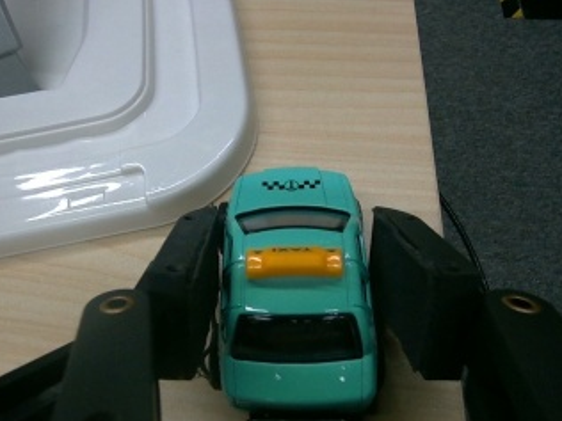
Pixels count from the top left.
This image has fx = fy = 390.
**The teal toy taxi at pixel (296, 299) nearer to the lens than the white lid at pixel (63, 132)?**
Yes.

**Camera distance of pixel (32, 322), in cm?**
Approximately 11.0 cm.

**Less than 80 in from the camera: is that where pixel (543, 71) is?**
Yes.

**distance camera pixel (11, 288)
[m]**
Approximately 0.115 m.

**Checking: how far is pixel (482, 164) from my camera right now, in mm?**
Approximately 874 mm.

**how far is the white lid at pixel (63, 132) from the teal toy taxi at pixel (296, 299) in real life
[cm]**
Approximately 10.4 cm.

